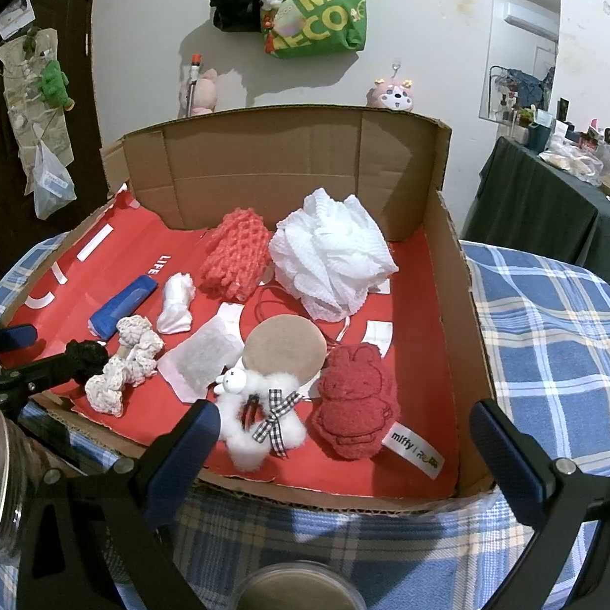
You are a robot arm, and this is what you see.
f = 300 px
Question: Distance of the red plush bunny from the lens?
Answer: About 0.146 m

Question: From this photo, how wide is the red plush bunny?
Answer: About 0.044 m

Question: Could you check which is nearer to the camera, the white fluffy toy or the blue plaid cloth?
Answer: The white fluffy toy

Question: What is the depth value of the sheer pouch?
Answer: About 0.180 m

